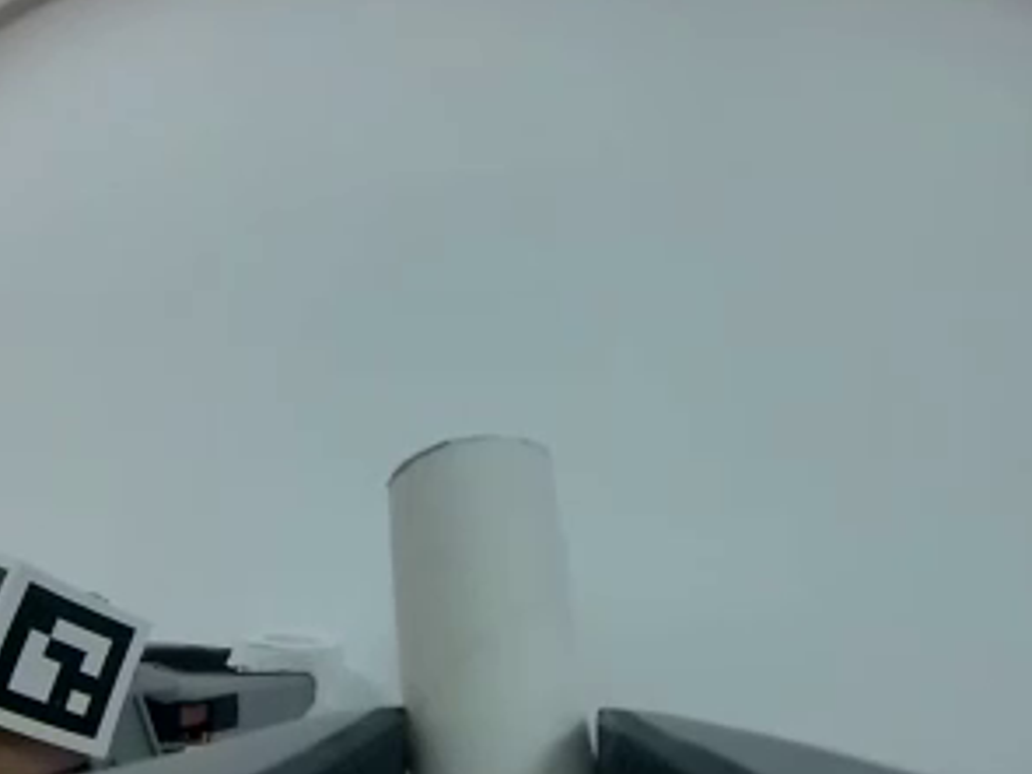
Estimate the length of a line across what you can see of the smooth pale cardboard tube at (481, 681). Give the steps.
Real span ≈ 4.1 cm
Opposite edges: (399, 688), (584, 673)
Span in pixels = √((584 − 399)² + (688 − 673)²) = 186 px
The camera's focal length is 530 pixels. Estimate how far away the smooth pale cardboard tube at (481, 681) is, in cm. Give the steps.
Distance = focal length × real span / span in pixels = 530 × 4.1 / 186 = 11.7 cm
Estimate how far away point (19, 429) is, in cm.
46.1
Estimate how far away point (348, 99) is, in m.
0.524
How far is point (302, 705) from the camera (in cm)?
27.1
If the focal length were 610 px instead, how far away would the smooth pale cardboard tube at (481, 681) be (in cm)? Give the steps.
Distance = focal length × real span / span in pixels = 610 × 4.1 / 186 = 13.4 cm
